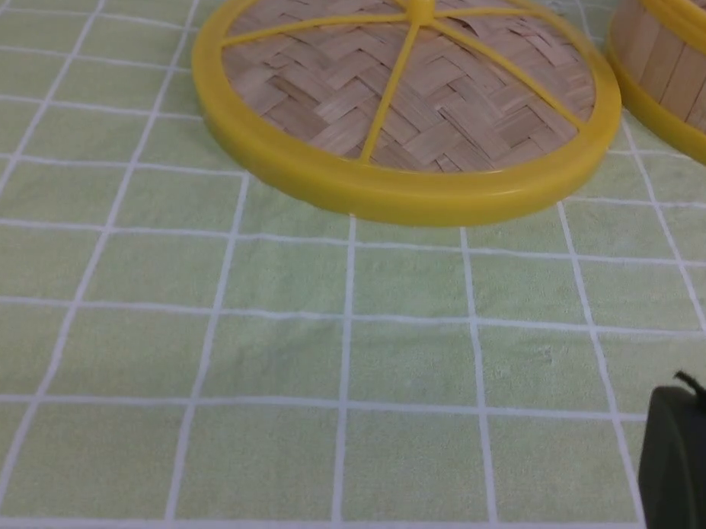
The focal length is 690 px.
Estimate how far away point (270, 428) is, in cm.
22.0
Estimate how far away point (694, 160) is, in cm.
36.1
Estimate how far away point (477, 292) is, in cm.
27.4
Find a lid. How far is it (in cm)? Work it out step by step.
Location: (424, 78)
Edge pixels: (196, 81), (619, 107)
Apparent span = √((619 - 196)² + (107 - 81)²) = 424 px
Physical span ≈ 21.0 cm
Depth = focal length × physical span / apparent span = 690 × 21.0 / 424 = 34.2 cm
